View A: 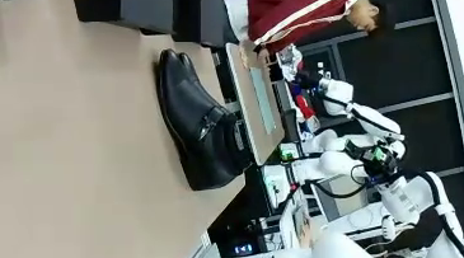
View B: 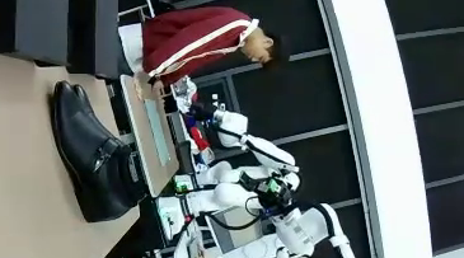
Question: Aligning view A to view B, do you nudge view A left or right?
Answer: Left.

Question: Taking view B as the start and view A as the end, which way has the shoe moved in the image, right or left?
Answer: Right.

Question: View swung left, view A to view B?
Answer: No.

